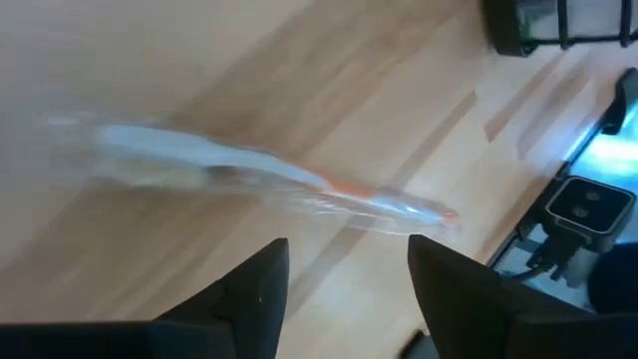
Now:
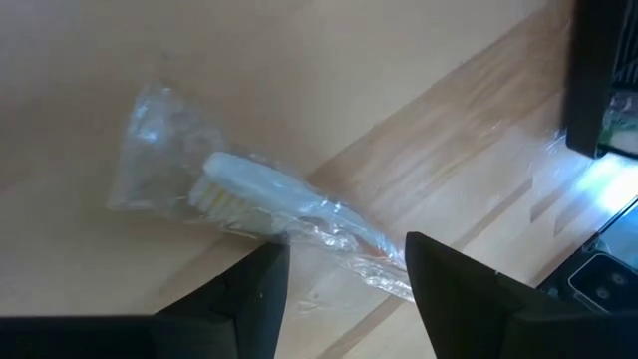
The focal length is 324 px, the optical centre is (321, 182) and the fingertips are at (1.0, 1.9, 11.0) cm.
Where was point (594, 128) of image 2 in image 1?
[512, 23]
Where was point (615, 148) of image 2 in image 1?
[538, 39]
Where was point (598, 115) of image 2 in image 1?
[512, 8]
